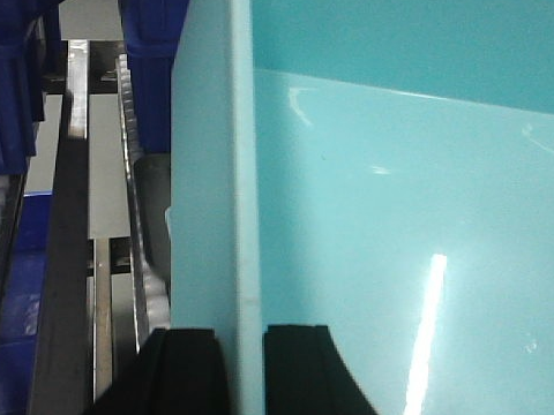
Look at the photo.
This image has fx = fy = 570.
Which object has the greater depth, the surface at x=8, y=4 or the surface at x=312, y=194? The surface at x=8, y=4
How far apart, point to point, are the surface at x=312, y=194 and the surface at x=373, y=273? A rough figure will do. ~39 millimetres
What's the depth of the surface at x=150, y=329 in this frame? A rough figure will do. ~503 millimetres
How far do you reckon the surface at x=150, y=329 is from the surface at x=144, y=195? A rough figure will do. ~228 millimetres
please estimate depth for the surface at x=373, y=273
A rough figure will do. ~223 millimetres
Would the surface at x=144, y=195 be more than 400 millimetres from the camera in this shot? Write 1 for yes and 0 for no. 1
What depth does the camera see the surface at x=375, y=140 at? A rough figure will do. ~241 millimetres
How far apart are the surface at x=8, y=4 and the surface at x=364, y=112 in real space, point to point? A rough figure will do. ~502 millimetres
